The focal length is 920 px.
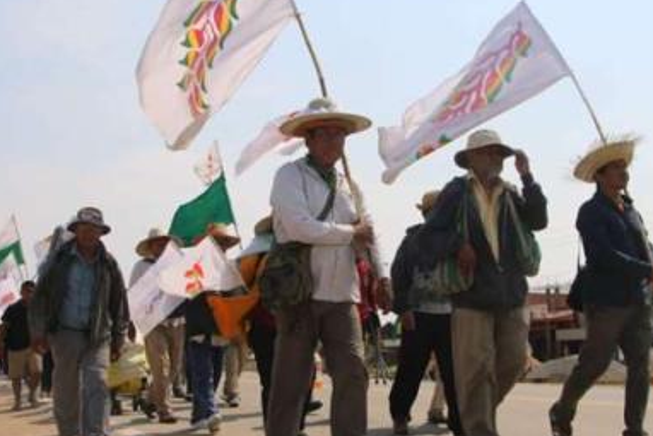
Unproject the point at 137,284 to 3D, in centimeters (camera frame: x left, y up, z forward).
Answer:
(186, -65, 899)

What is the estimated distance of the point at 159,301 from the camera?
8766 millimetres

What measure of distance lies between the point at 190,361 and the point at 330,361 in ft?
11.6

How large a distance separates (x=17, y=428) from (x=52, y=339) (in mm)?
3867

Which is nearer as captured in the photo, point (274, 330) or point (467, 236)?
point (467, 236)

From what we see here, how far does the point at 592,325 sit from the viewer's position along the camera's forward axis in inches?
244

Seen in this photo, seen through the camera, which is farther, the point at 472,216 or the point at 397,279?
the point at 397,279

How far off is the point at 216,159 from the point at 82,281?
601 cm

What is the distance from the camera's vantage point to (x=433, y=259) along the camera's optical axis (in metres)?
5.90

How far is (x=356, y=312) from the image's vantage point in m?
5.09

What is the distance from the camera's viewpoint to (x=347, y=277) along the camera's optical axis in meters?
5.05

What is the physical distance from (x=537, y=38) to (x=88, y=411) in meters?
4.93

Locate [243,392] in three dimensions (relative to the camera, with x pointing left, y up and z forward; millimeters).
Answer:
(1285, -2702, 14128)

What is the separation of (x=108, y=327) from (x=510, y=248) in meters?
2.93

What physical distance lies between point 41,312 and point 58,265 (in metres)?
0.35

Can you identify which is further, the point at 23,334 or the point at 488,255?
the point at 23,334

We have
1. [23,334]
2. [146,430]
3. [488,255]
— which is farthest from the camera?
[23,334]

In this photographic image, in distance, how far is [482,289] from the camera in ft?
19.0

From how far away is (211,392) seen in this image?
326 inches

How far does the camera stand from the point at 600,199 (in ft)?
20.8

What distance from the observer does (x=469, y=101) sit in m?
7.72

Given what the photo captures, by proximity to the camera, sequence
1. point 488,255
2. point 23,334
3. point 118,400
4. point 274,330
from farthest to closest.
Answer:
1. point 23,334
2. point 118,400
3. point 274,330
4. point 488,255

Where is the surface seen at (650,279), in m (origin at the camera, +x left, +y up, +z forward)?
(-2.15, -0.41, 6.13)
